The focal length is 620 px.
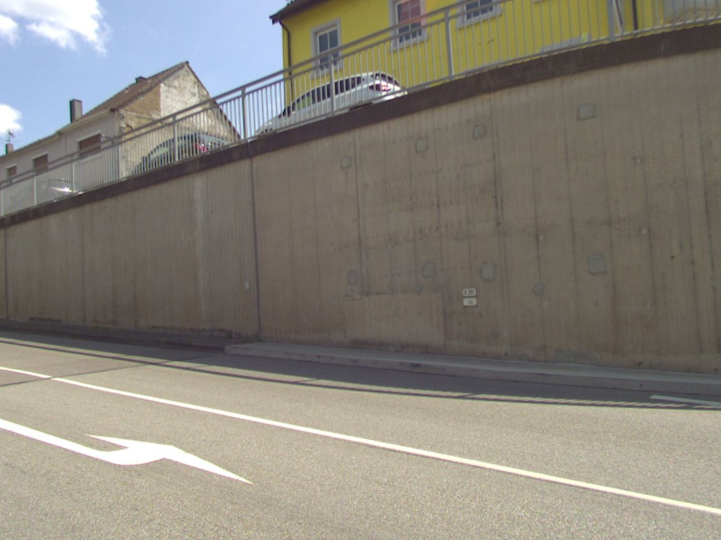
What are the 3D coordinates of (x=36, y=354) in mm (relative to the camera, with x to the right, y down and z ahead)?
(-6880, 1750, 12396)

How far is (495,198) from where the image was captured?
10152mm

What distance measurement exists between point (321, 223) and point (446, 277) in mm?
2827

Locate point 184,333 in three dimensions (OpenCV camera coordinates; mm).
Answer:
(-4188, 1470, 14239)

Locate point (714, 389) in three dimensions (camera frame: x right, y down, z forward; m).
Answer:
(4.23, 1.41, 8.03)

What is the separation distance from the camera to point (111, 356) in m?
12.0

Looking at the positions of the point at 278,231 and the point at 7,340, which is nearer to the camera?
the point at 278,231

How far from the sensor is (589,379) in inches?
334

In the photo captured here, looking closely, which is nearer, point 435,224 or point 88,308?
point 435,224

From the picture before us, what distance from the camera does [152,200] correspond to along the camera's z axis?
15.1 m

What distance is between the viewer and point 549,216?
9803 mm

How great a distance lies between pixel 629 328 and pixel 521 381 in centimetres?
185

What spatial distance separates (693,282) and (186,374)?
751 cm

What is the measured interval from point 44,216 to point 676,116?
16.7 m

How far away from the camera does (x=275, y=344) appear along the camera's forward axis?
41.3 ft

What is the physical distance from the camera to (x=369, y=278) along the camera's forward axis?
37.5 feet

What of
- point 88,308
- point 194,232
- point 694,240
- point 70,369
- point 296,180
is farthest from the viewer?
point 88,308

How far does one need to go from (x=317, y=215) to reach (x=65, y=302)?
981 cm

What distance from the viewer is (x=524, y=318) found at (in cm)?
991

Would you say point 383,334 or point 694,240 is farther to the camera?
point 383,334

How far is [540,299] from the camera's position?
9789mm

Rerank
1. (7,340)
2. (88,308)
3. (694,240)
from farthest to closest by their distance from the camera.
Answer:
(88,308) → (7,340) → (694,240)

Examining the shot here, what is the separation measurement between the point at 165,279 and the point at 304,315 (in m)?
4.50
